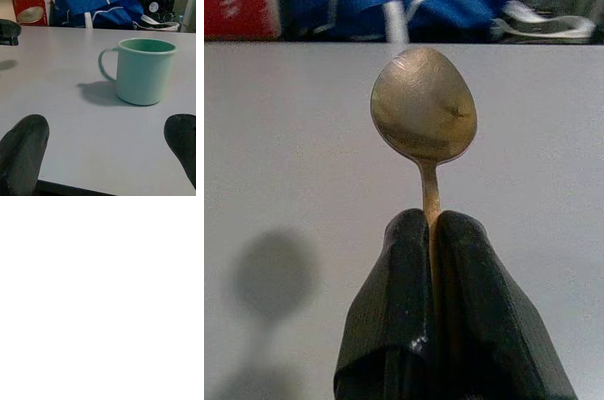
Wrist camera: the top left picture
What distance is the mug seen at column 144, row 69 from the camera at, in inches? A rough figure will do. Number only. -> 10
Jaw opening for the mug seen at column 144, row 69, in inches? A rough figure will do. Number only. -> 3
